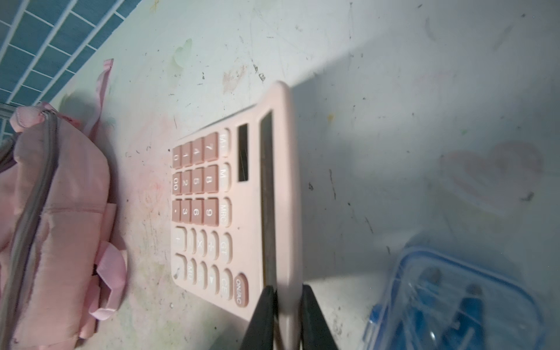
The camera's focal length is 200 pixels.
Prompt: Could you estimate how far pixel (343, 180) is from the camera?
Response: 12.5cm

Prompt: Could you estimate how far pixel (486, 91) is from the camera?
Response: 9.7cm

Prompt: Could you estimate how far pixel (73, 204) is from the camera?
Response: 22.0cm

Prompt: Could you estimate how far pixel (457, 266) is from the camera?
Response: 8.5cm

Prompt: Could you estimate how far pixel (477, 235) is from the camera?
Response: 9.2cm

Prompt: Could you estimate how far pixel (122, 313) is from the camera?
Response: 22.3cm

